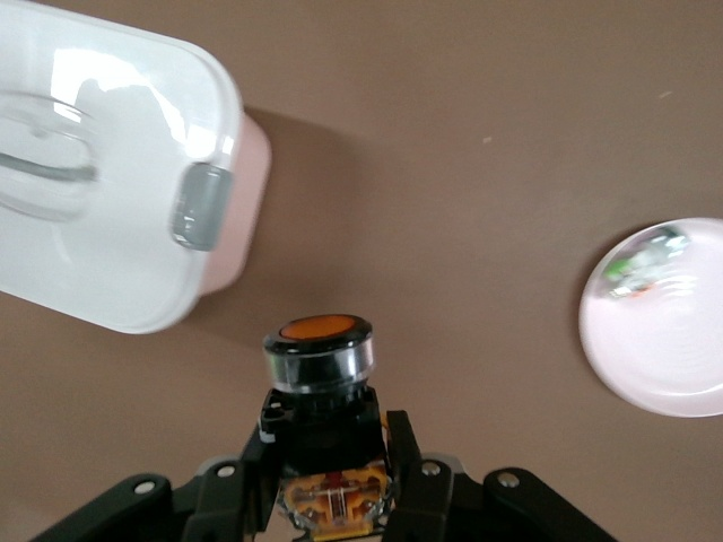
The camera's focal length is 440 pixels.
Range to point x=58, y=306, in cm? The depth is 36.6 cm.
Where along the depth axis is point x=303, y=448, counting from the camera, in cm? That's 13.1 cm.
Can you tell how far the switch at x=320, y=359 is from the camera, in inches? Its depth is about 5.0 in.
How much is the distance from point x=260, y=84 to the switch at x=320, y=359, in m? About 0.438 m, straight-line.
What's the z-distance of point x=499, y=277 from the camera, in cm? 44.8 cm from the camera.
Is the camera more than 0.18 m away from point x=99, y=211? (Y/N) Y
